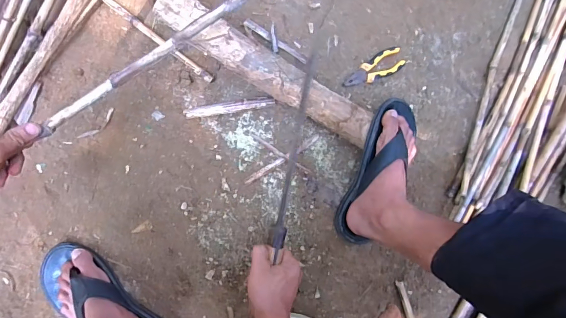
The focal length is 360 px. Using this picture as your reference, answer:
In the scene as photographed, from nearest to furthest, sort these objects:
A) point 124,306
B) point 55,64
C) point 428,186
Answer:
point 124,306 → point 55,64 → point 428,186

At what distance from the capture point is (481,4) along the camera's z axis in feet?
2.59

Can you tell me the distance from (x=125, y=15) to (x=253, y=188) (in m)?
0.41

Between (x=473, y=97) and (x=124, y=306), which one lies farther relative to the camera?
(x=473, y=97)

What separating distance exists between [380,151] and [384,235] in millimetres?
150

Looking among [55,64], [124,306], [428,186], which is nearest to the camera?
[124,306]

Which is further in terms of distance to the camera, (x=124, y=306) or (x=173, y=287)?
(x=173, y=287)

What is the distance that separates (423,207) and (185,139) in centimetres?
51.2

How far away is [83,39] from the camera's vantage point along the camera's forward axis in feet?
2.23

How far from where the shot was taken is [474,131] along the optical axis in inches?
30.03

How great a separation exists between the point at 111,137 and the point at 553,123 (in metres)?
0.93

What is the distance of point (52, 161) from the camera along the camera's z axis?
67.1 cm

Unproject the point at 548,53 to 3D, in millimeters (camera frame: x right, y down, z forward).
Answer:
(583, -231, 783)

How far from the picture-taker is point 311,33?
0.72 meters

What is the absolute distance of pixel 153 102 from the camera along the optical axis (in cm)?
68.1

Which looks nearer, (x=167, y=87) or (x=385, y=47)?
(x=167, y=87)

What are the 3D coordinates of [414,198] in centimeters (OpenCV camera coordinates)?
(27.7, 8.4, 75.0)

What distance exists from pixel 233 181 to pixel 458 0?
632mm

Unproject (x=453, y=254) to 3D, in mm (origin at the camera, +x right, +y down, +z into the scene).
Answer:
(227, 126, 474)

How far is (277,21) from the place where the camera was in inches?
28.17

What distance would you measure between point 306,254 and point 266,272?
0.696 feet

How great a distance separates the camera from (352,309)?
710 millimetres

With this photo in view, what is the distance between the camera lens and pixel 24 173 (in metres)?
0.67
